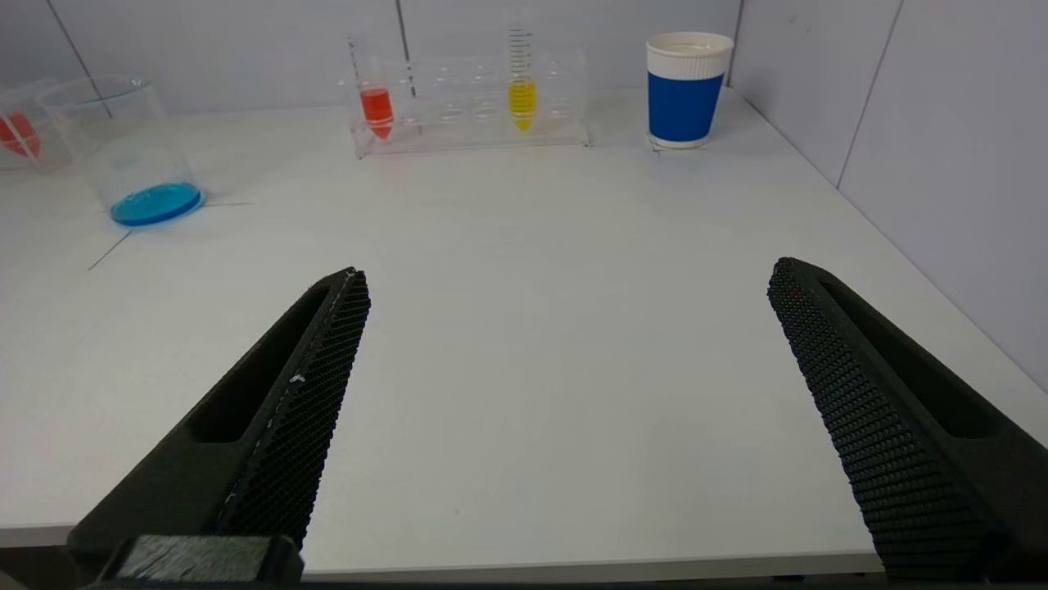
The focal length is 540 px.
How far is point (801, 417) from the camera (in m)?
0.266
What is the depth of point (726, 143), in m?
0.529
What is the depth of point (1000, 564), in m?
0.063
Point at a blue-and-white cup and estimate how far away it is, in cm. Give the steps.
Location: (689, 56)
Opposite edges: (648, 90), (719, 90)
Apparent size = 719 − 648 = 71 px
Real size ≈ 6.3 cm
Depth = focal length × real size / apparent size = 540 × 6.3 / 71 = 47.9 cm
